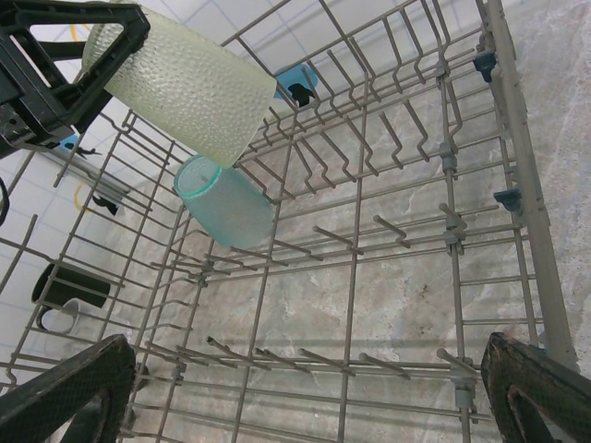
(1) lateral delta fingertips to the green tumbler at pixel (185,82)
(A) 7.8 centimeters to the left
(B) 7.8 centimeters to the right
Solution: (A) 7.8 centimeters to the left
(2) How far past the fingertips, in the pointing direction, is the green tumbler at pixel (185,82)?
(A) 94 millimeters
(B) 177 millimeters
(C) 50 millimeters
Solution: (B) 177 millimeters
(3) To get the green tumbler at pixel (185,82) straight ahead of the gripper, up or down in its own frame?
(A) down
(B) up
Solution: (B) up
